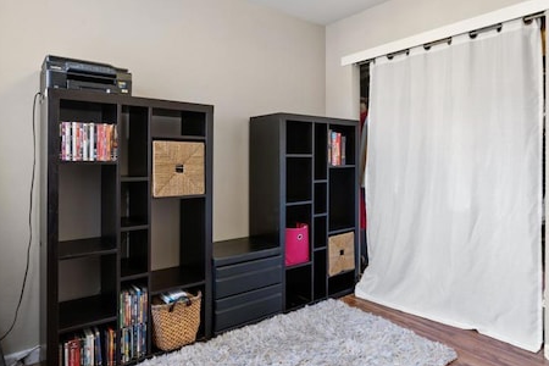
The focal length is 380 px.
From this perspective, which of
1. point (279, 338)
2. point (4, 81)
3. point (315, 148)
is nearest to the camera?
point (4, 81)

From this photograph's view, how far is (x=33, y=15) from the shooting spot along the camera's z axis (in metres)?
2.13

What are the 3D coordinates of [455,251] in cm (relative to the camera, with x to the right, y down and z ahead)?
(128, 48, 273)

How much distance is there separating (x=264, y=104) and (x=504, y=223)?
197cm

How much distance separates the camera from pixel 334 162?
318 centimetres

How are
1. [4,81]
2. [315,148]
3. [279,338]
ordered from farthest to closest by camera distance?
[315,148] > [279,338] > [4,81]

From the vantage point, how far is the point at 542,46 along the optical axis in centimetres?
233

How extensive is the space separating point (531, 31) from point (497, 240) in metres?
1.34

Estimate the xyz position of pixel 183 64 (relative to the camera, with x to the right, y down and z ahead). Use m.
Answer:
(-0.67, -0.88, 2.73)

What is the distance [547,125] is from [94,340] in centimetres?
285

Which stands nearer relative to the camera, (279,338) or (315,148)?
(279,338)

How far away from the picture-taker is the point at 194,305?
237 centimetres

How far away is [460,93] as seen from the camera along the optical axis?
2.67 metres

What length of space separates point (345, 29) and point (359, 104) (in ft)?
2.31

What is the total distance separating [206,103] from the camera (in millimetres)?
2860

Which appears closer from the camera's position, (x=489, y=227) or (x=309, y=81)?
(x=489, y=227)

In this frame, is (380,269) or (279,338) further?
(380,269)

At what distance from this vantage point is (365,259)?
3638 millimetres

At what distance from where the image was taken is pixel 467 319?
2.69 m

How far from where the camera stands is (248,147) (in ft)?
10.2

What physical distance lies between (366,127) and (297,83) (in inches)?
29.6

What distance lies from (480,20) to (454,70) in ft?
1.15

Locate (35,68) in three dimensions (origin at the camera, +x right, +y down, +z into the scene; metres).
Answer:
(-1.40, -0.67, 2.15)
